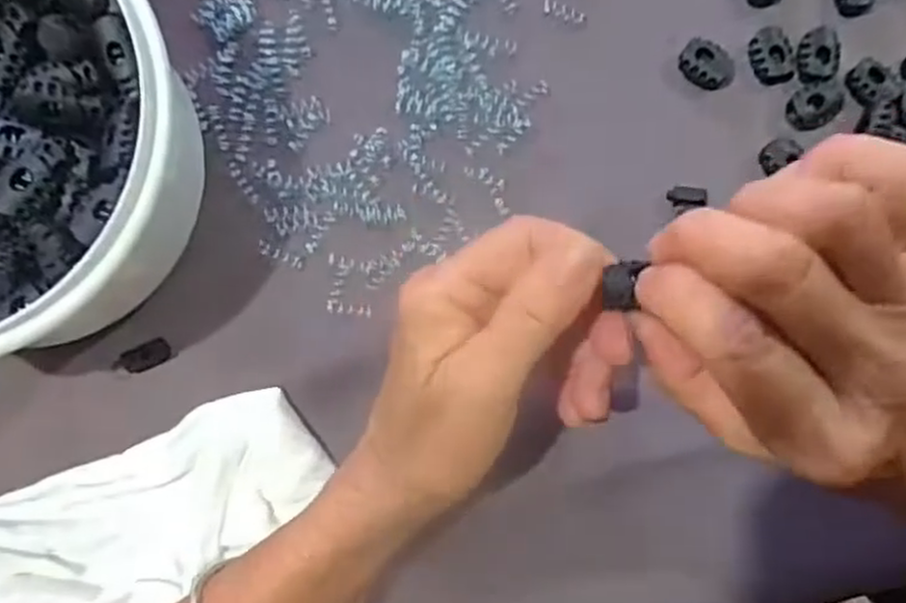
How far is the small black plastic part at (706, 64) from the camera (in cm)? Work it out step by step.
Opposite edges: (677, 65), (734, 65)
Real size ≈ 2.4 cm
Apparent size = 734 - 677 = 57 px
Focal length ≈ 720 px
Distance from the camera = focal length × real size / apparent size = 720 × 2.4 / 57 = 30.3 cm
